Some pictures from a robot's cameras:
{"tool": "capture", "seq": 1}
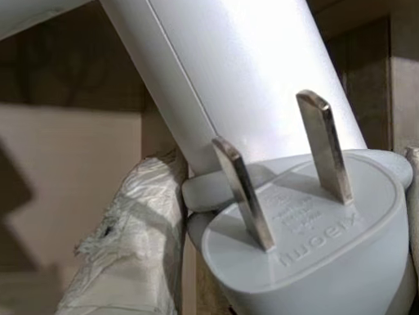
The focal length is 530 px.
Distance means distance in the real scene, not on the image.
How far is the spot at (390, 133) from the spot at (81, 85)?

44.4 cm.

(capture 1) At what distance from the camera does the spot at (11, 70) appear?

69.6 cm.

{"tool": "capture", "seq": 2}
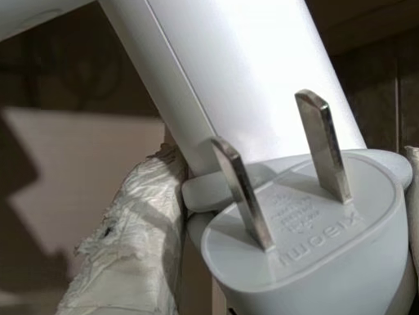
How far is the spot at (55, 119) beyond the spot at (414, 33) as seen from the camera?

22.3 cm.

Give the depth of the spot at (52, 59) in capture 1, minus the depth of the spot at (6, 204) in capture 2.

11.8 cm.

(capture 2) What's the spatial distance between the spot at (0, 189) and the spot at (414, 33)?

45.9 cm.

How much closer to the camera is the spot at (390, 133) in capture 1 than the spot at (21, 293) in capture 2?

14.7 cm.

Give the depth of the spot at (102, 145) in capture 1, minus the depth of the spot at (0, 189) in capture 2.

13.7 cm.

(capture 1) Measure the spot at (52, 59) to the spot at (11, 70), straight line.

5.5 cm.

